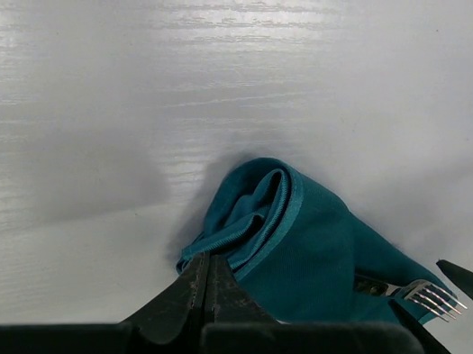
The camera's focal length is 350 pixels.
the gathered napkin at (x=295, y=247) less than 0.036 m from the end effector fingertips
No
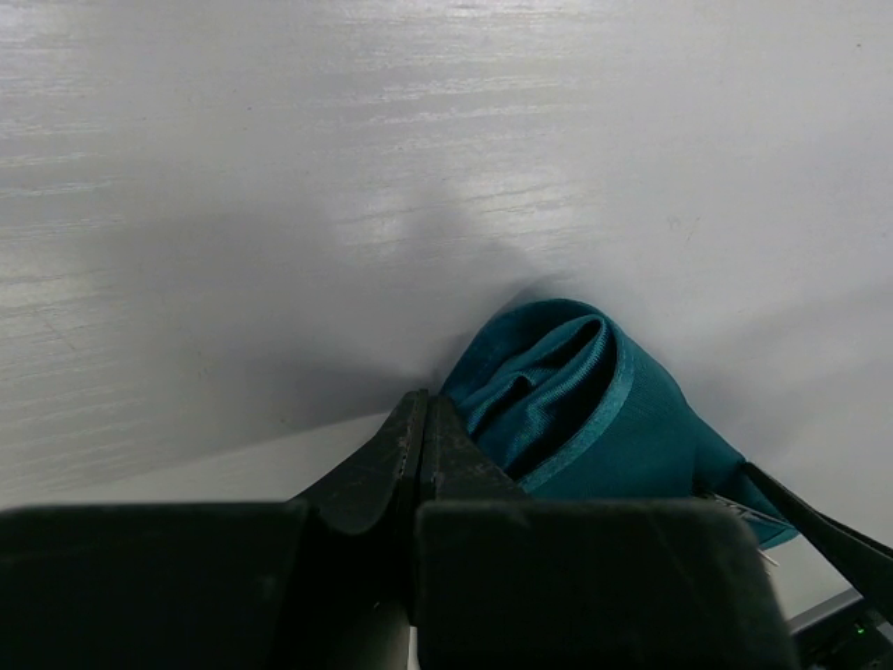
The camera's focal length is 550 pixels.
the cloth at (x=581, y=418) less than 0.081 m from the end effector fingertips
Yes
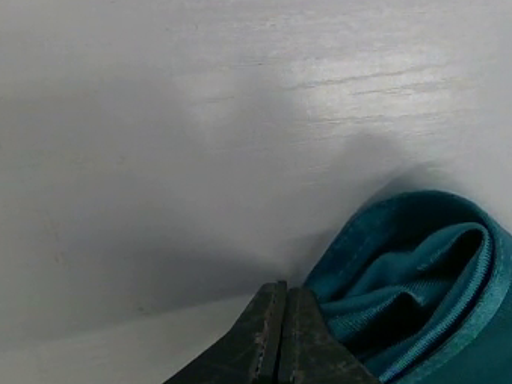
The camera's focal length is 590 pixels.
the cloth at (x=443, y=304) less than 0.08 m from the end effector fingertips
Yes
